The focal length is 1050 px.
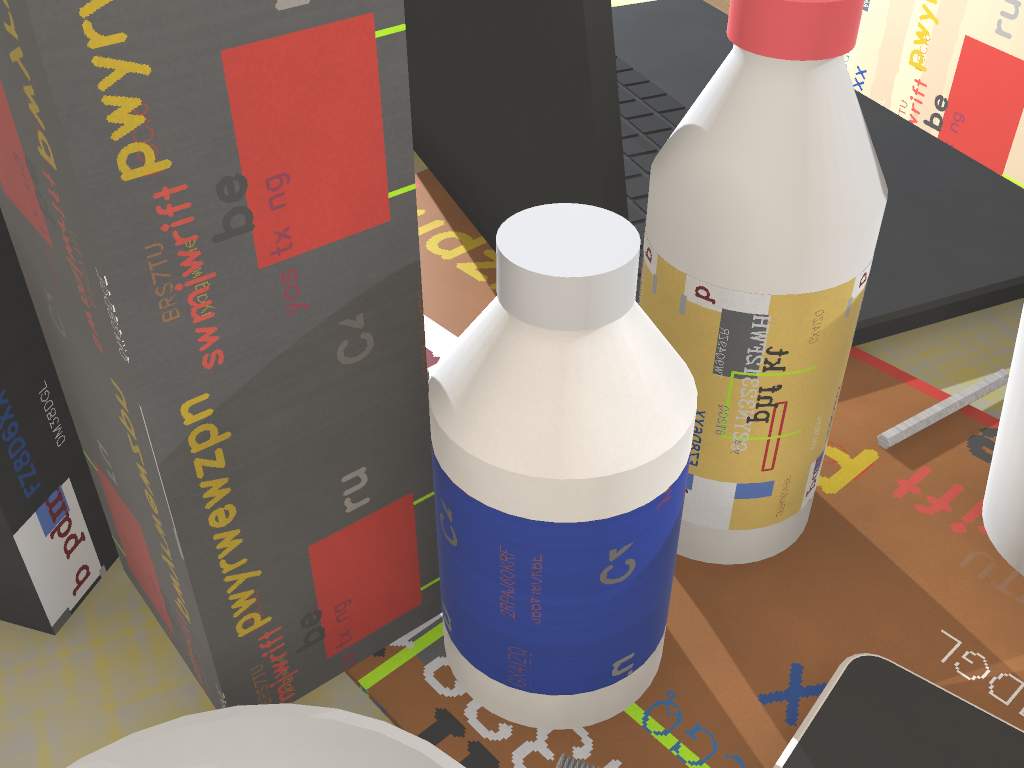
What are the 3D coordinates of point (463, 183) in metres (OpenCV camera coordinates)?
(-0.021, -0.089, 0.466)

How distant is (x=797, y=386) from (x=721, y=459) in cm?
3.1

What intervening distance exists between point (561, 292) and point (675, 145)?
0.08m

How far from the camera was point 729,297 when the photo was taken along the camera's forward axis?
0.26 metres

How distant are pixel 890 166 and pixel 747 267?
0.28 meters

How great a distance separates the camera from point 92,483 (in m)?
0.30

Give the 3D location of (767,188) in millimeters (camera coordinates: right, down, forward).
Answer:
(60, -46, 247)

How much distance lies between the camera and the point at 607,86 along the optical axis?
0.959 ft

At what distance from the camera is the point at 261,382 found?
219mm

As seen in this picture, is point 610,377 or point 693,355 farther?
point 693,355

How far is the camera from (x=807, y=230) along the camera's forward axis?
0.816 ft

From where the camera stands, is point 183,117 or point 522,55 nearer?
point 183,117

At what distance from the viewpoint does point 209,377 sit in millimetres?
210

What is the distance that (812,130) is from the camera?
0.802 ft

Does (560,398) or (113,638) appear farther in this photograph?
(113,638)

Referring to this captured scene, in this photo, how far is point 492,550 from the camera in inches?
9.41

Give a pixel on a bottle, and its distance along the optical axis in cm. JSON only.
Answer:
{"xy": [559, 475], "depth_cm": 21.9}

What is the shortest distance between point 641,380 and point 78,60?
0.12 m
